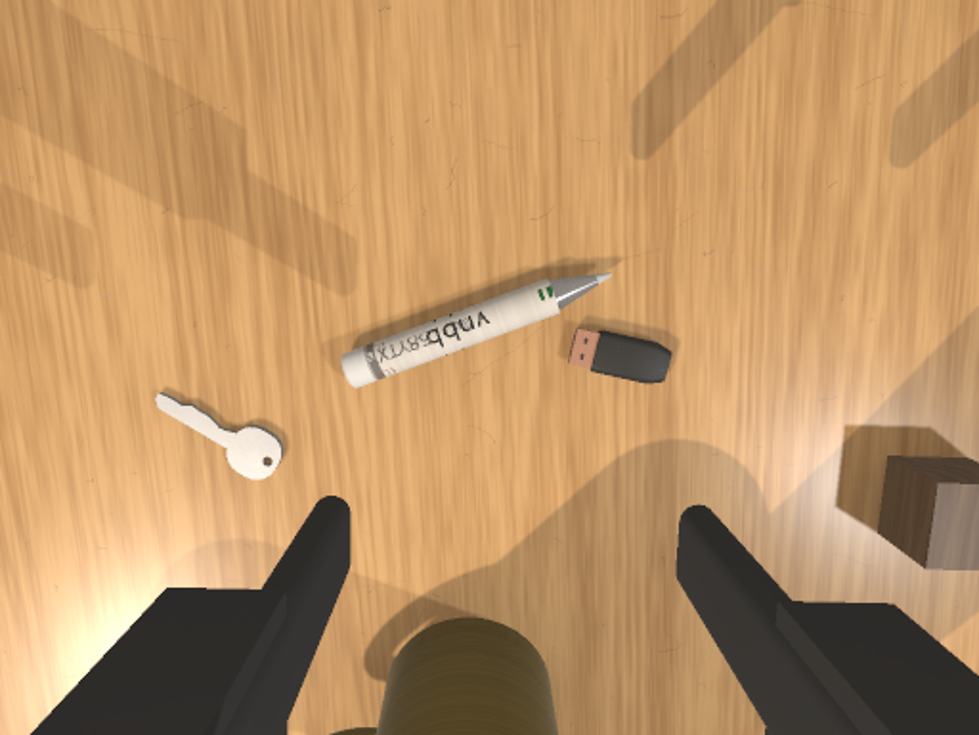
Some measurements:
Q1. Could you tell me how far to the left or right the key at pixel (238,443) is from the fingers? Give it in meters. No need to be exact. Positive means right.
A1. -0.10

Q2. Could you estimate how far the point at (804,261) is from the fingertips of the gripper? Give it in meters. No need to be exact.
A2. 0.18

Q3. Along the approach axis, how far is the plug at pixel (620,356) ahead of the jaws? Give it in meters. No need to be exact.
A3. 0.12

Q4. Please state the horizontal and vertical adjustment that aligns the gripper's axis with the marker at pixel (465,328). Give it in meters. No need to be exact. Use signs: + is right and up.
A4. [-0.01, +0.04]

